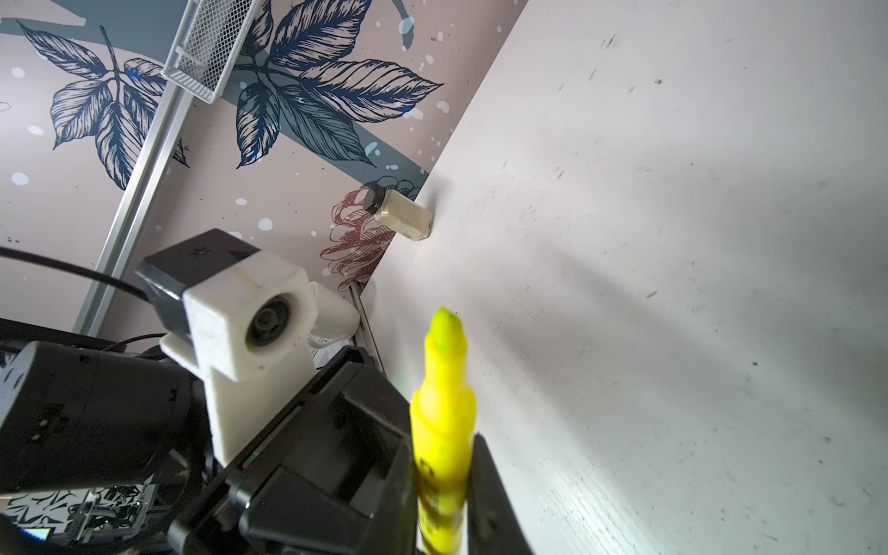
| Image vertical correction to aim the jaws at the yellow pen | Up. |
| lens-to-yellow pen distance | 6.5 centimetres. |
